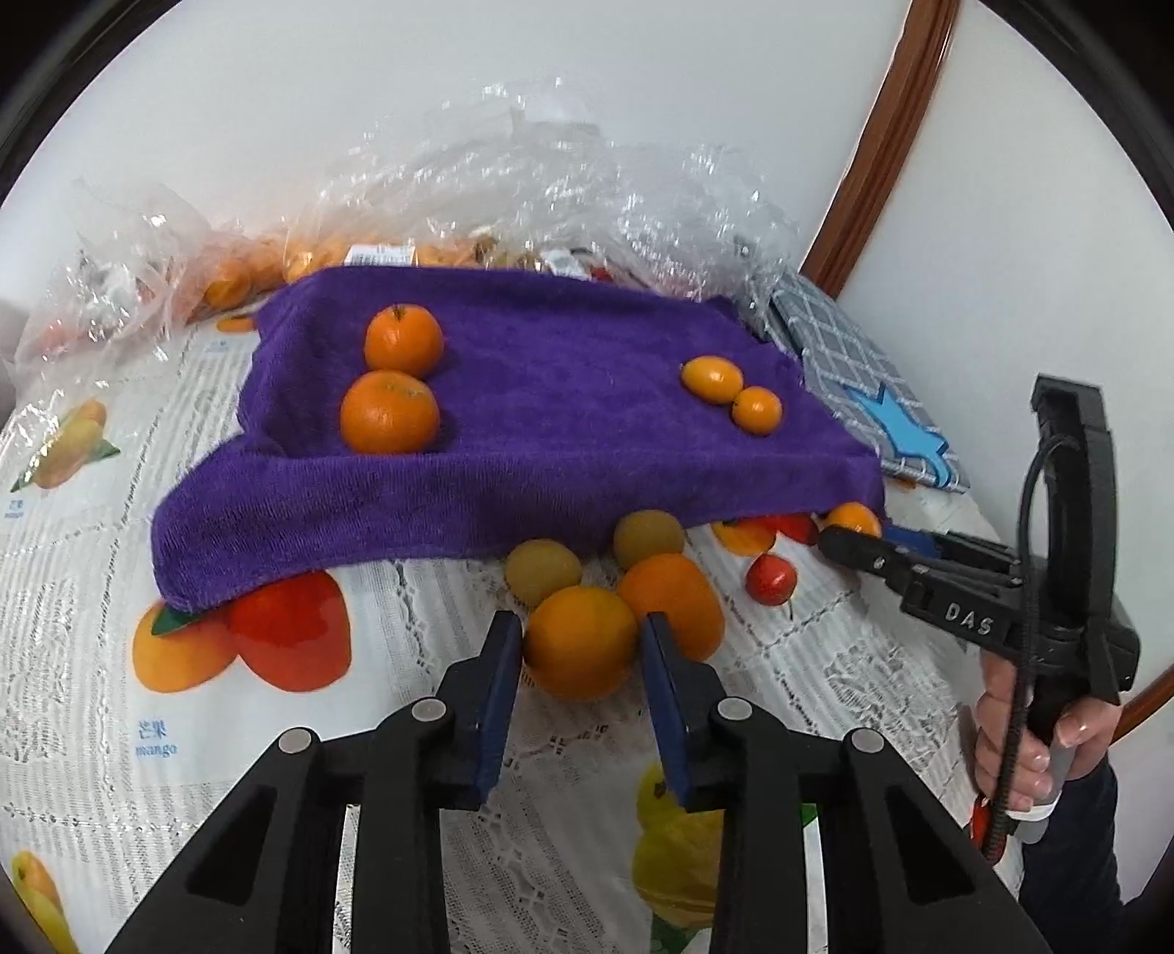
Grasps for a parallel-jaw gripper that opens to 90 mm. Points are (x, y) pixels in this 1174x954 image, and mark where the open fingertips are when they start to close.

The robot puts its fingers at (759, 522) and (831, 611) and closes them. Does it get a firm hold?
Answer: No

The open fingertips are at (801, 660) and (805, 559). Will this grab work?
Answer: No

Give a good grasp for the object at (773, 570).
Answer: [[726, 536], [804, 635]]

